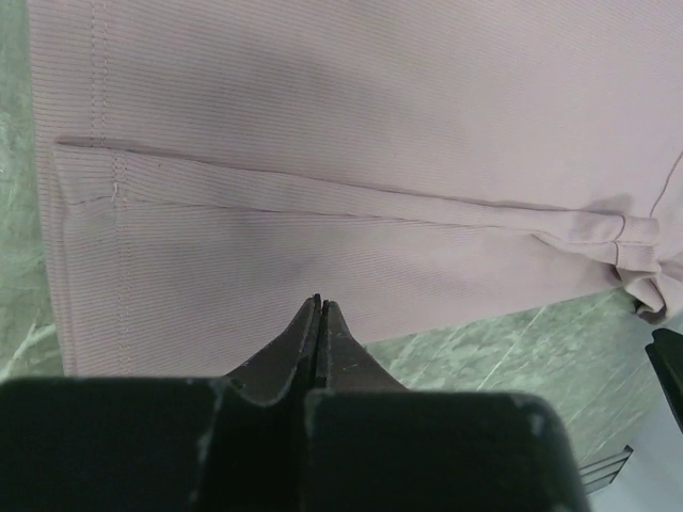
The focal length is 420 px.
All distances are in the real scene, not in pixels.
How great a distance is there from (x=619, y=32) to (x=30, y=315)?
308 millimetres

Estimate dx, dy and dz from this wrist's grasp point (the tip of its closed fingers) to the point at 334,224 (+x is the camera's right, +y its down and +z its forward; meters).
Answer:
(0.003, -0.033, 0.041)

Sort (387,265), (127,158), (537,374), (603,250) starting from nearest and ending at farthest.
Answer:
(127,158), (387,265), (603,250), (537,374)

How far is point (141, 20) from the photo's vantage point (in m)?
0.12

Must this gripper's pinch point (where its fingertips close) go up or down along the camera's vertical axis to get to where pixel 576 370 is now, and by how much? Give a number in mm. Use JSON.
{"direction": "down", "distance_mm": 93}

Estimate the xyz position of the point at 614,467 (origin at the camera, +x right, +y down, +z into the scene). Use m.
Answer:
(0.438, 0.334, 0.659)

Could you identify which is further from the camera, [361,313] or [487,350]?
[487,350]

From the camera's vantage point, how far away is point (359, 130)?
0.575 ft

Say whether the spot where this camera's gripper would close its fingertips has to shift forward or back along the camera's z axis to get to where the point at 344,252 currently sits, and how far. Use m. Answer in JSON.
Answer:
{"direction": "forward", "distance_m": 0.051}

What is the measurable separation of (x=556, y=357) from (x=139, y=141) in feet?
1.22

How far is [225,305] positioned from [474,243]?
145 mm

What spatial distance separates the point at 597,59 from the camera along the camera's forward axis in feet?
0.74

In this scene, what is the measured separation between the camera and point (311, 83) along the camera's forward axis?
0.514 ft

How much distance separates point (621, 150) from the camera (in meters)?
0.28

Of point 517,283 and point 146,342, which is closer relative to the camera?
point 146,342

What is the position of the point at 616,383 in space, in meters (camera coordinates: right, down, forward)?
(0.323, 0.146, 0.483)

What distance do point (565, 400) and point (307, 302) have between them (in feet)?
1.31

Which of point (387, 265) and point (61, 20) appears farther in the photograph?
point (387, 265)

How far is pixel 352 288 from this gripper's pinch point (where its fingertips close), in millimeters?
65

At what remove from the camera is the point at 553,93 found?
0.725 ft

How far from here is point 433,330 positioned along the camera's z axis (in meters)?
0.26

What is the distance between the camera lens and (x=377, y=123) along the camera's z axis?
7.00 inches

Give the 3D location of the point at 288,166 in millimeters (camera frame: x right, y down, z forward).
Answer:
(-20, -37, 167)

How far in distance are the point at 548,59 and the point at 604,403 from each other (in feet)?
1.49

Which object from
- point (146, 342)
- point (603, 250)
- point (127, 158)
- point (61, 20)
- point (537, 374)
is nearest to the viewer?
point (61, 20)

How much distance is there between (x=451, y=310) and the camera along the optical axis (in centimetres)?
26.3

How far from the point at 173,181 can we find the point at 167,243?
2.4 centimetres
